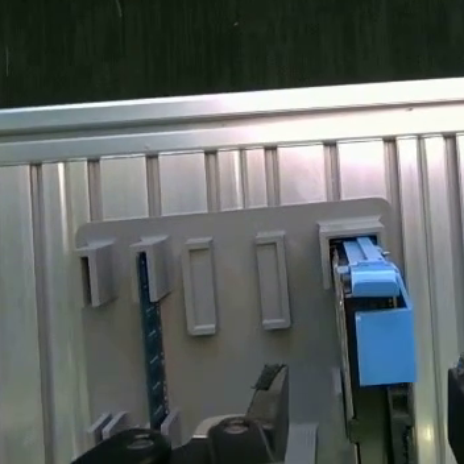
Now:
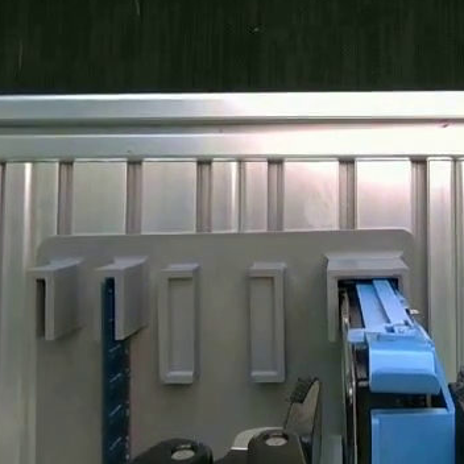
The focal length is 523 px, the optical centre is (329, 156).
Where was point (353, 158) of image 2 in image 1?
[335, 141]
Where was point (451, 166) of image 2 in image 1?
[416, 143]
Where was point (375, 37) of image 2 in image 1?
[350, 24]
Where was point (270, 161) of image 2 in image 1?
[266, 148]
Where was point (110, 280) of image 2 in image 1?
[142, 253]
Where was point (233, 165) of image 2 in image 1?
[235, 153]
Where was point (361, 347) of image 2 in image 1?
[347, 276]
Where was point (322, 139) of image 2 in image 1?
[308, 126]
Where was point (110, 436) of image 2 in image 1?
[152, 380]
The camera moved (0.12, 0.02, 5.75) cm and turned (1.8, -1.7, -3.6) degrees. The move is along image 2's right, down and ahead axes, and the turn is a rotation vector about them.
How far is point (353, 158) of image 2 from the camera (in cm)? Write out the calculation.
In image 1: (335, 141)
Lens distortion: small
Corrected for the turn = (335, 141) rotated by (-1.8, 1.7, 3.6) degrees = (351, 158)
Disparity in x = 351 - 353 = -2 px, too small to triangulate
Estimated depth ≈ 28.7 cm
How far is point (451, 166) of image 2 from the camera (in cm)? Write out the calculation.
In image 1: (416, 143)
Lens distortion: small
Corrected for the turn = (416, 143) rotated by (-1.8, 1.7, 3.6) degrees = (432, 165)
Disparity in x = 432 - 451 = -19 px
Pixels from centre = 432 - 329 = 103 px
Depth = (focal length × move right - pixels from centre × move ahead) / disparity = (523 × 0.12 - 103 × 5.75) / (-19) = (62.76 - 592.25) / (-19) = -529.49 / (-19) = 27.9 cm
